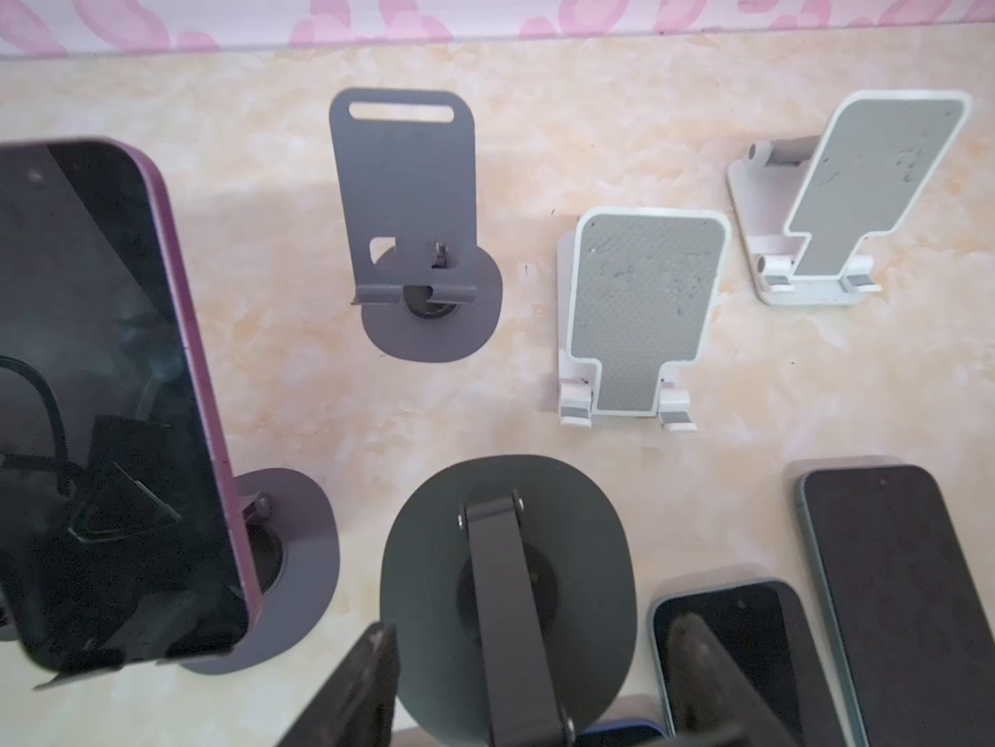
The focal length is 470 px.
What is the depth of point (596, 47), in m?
0.378
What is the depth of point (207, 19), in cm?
37.6
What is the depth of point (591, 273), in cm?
20.1
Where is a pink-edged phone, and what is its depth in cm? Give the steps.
Pixel: (25, 237)
Endpoints: (1, 145), (126, 663)
Size in the image = sqrt((126 - 1)^2 + (663 - 145)^2) = 533 px
True size ≈ 14.5 cm
Distance from the camera = focal length * true size / size in the image = 470 * 14.5 / 533 = 12.8 cm
